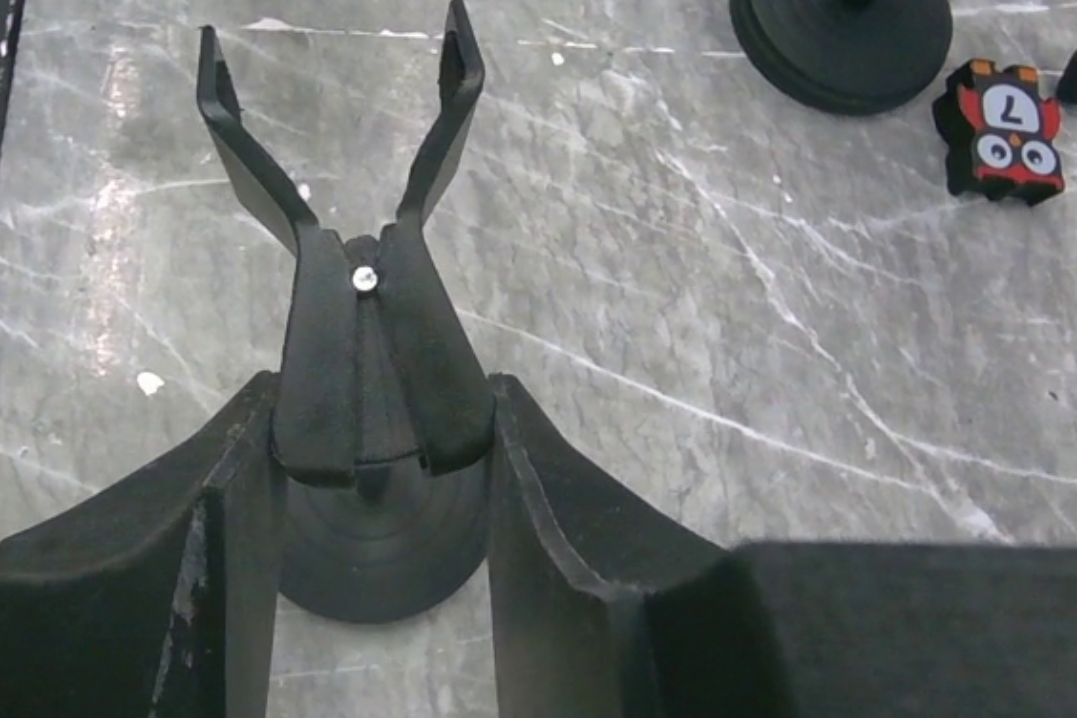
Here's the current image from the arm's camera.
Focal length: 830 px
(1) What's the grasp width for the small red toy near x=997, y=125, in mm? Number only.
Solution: 55
